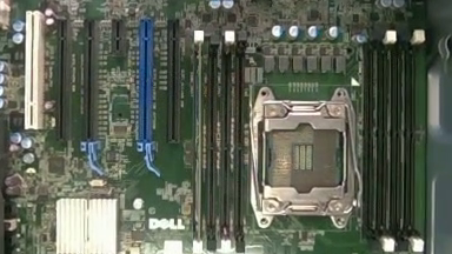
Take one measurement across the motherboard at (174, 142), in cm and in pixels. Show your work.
True size: about 30.5 cm
Endpoints: (10, 142), (424, 142)
Size in the image = 424 - 10 = 414 px
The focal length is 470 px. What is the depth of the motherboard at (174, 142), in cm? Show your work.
Distance from the camera = focal length * true size / size in the image = 470 * 30.5 / 414 = 34.6 cm
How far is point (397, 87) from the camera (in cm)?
33.9
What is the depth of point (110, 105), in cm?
34.6
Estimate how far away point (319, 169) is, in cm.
33.9
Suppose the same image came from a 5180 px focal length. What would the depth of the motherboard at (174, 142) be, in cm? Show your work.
Distance from the camera = focal length * true size / size in the image = 5180 * 30.5 / 414 = 381.6 cm
